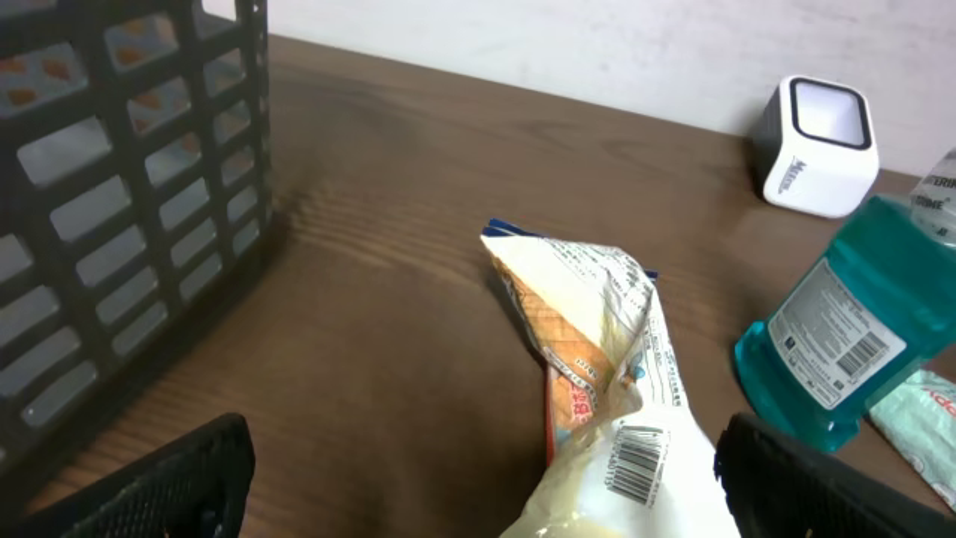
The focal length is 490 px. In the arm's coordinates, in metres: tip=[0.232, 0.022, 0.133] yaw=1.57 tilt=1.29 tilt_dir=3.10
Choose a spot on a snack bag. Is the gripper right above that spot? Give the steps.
Snack bag: at (599, 329)
Where the gripper would land: below the image
Gap right in the image ≈ 0.071 m
Gap up in the image ≈ 0.107 m
Image right, in the arm's axes = (cos(yaw), sin(yaw)) = (cos(1.57), sin(1.57)) = (0.001, 1.000)
Image up, in the arm's axes = (-sin(yaw), cos(yaw)) = (-1.000, 0.001)
Move = gap right × image right + gap up × image up = 0.071 × (0.001, 1.000) + 0.107 × (-1.000, 0.001) = (-0.107, 0.071) m
Target = tip + move = (0.232, 0.022) + (-0.107, 0.071) = (0.125, 0.093) m
Distance to move = √((-0.107)² + 0.071²) = 0.128 m
Lined up (within 0.02 m)? 0.128 ≥ 0.02, so no
